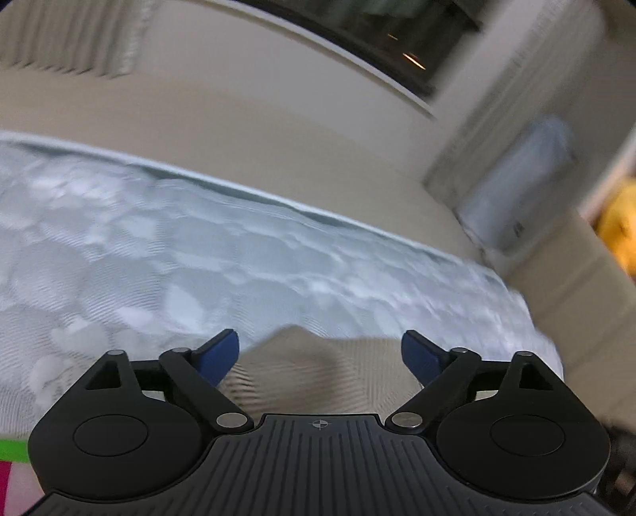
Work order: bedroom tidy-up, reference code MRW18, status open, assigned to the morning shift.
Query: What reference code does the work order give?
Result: MRW18
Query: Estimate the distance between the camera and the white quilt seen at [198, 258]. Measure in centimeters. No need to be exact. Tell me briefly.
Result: Roughly 26 centimetres.
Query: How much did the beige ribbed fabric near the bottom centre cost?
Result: The photo can't show what the fabric cost, so I can't tell.
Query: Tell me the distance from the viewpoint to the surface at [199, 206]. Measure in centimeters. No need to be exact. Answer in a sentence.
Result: It's about 31 centimetres away.
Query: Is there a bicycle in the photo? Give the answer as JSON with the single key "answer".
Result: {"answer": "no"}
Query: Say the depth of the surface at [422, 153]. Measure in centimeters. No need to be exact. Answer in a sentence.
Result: The camera is 136 centimetres from the surface at [422, 153].
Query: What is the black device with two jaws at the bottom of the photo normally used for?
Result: It is normally used for gripping and picking up objects.
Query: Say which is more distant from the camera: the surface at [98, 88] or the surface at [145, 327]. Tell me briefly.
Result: The surface at [98, 88], by depth.
